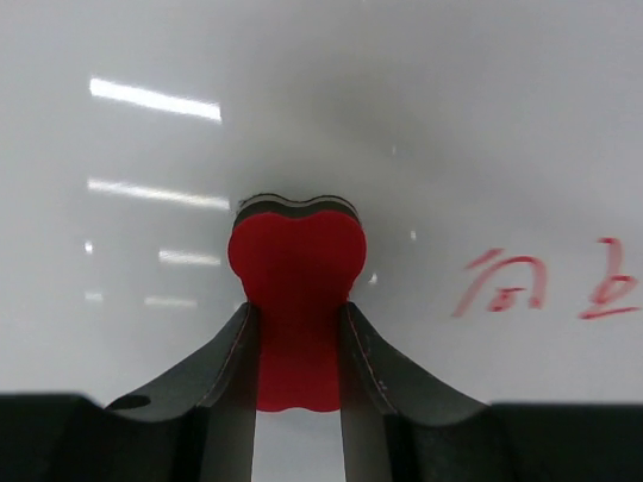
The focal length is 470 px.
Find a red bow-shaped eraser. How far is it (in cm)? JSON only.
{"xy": [298, 264], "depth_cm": 14.1}
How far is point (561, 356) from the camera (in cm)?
19.9
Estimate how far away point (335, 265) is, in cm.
14.2
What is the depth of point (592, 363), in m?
0.205
